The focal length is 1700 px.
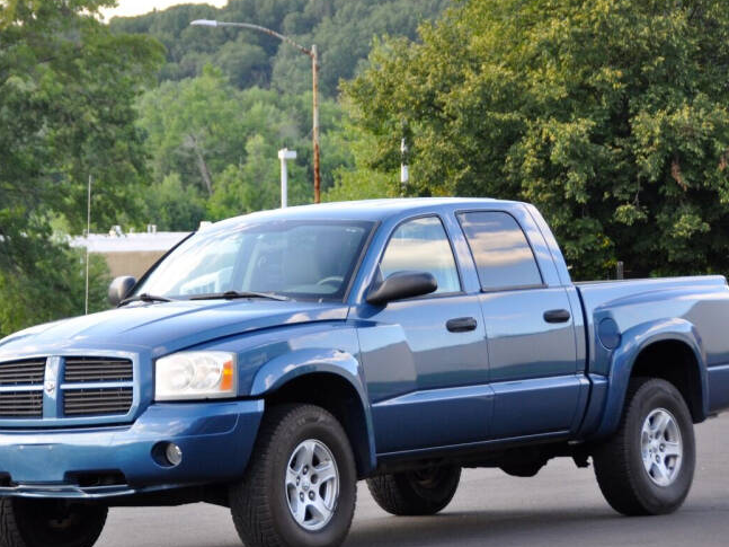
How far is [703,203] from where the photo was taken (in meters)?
50.5

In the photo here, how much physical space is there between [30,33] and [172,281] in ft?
212

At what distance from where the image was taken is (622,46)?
158 feet

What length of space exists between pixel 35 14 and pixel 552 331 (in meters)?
64.7

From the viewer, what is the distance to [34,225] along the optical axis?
7563 cm

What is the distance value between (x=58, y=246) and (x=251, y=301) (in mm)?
66664

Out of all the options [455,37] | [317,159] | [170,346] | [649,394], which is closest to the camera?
[170,346]

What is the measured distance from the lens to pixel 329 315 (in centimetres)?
954

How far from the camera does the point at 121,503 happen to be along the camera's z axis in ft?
29.8

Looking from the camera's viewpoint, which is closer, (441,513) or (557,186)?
(441,513)

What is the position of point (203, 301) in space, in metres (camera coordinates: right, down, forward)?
(-0.93, 0.16, 9.81)

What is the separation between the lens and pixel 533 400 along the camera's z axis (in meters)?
10.6

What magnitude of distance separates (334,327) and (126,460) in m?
1.50

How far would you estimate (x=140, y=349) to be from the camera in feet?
28.9

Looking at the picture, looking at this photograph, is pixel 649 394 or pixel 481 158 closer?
pixel 649 394

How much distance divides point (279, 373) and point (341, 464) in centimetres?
70

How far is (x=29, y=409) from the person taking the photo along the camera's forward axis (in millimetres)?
9098

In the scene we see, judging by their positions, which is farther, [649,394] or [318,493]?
[649,394]

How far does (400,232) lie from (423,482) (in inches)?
102

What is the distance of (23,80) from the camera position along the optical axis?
7360cm

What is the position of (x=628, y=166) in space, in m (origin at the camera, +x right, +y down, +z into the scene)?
(7.63, -3.10, 49.31)

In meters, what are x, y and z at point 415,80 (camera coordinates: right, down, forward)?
(1.59, -6.04, 53.31)

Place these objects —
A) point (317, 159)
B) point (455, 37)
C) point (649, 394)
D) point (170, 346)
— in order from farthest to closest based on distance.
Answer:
point (455, 37) > point (317, 159) > point (649, 394) > point (170, 346)
